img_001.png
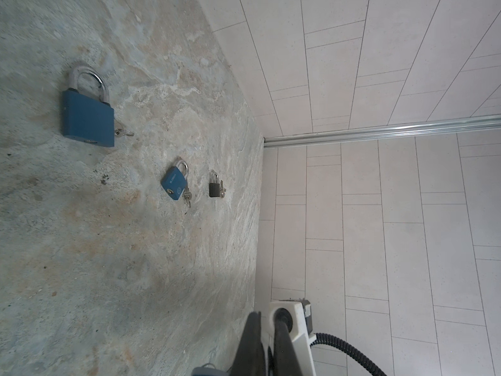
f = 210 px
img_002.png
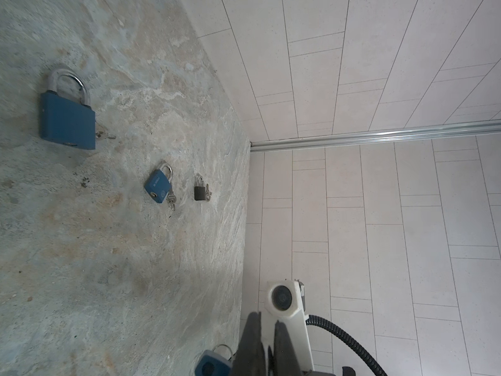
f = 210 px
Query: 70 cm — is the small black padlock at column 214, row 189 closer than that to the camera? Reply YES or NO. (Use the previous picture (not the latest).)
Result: YES
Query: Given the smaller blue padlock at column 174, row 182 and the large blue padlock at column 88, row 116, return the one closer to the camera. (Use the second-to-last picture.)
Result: The large blue padlock
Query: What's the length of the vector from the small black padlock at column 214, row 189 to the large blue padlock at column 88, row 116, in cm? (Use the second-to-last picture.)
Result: 26.7 cm
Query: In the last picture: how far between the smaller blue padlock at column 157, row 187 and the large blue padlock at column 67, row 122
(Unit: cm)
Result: 13.4 cm
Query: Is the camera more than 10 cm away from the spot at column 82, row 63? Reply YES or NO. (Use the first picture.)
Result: YES
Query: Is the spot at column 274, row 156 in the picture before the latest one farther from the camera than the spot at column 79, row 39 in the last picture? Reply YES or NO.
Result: YES
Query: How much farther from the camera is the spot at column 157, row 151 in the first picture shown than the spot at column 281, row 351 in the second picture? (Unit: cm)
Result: 25.5 cm
